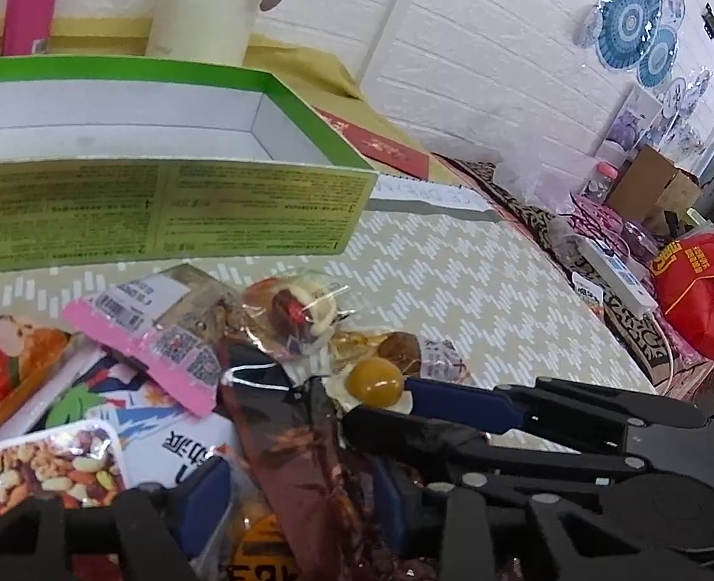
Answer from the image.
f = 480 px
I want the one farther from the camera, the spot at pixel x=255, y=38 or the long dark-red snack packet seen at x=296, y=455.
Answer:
spot at pixel x=255, y=38
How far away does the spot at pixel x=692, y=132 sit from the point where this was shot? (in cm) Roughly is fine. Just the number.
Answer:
152
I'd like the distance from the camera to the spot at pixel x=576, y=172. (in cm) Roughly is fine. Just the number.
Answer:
132
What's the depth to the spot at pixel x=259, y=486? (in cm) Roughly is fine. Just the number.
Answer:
14
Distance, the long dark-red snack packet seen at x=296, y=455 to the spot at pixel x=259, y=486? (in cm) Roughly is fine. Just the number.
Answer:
2
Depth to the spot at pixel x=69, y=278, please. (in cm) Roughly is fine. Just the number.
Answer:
23
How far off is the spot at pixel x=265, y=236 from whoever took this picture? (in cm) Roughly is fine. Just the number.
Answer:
31
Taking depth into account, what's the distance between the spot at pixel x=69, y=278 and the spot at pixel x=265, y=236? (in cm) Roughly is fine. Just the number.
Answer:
13
